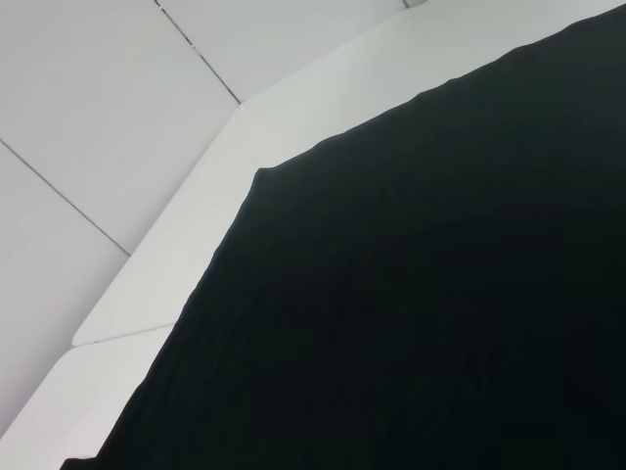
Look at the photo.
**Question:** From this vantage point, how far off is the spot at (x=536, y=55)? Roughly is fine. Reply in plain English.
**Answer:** It's 56 cm away.

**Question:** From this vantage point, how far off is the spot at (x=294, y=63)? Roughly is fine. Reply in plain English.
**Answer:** It's 104 cm away.

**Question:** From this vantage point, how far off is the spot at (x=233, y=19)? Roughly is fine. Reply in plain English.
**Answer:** It's 100 cm away.

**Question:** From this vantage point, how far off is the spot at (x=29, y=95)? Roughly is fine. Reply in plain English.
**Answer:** It's 87 cm away.

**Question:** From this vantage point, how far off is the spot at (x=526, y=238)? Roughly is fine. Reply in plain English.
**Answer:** It's 39 cm away.

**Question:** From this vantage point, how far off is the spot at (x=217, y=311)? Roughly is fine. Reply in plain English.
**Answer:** It's 60 cm away.

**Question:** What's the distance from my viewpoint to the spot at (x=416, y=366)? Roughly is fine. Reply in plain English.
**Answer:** I'd estimate 38 cm.

